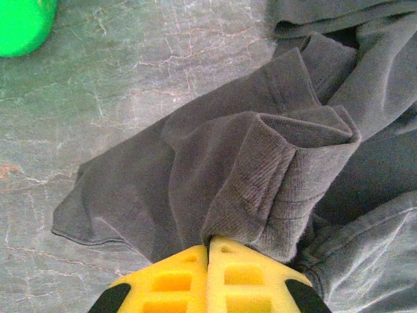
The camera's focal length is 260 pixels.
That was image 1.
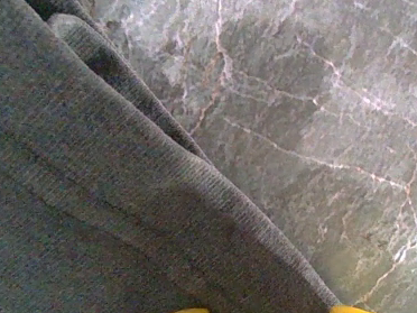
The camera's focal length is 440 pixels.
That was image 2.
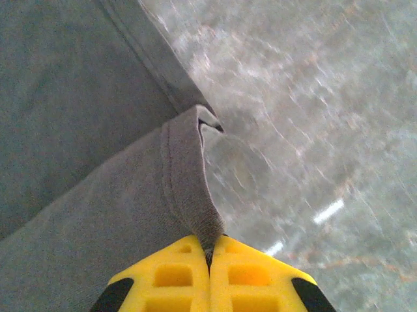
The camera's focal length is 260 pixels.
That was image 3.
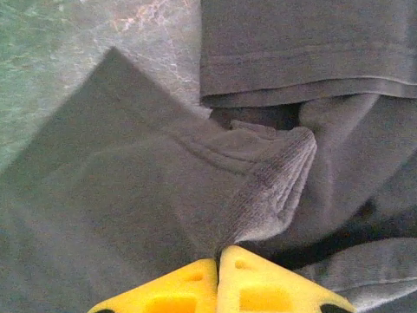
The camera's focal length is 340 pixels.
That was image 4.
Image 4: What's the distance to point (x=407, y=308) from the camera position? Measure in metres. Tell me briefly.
0.194 m, roughly.
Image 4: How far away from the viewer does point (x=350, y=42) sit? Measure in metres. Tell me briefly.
Close to 0.182 m.
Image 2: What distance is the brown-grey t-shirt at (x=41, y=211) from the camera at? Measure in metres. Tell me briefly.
It's 0.090 m away.
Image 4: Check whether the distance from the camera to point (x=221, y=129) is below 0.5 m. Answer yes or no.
Yes.
